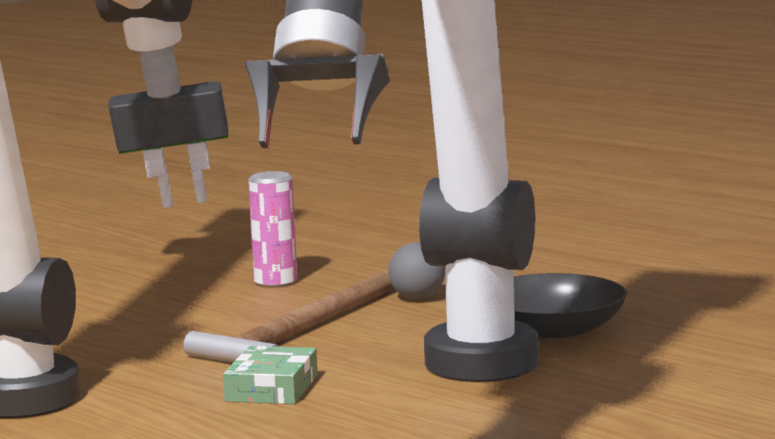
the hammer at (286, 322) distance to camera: 6.7 feet
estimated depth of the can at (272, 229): 7.3 feet
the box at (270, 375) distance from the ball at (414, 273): 1.2 feet
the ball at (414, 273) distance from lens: 7.0 feet
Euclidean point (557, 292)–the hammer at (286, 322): 1.0 feet
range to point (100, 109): 11.6 feet
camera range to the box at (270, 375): 6.0 feet
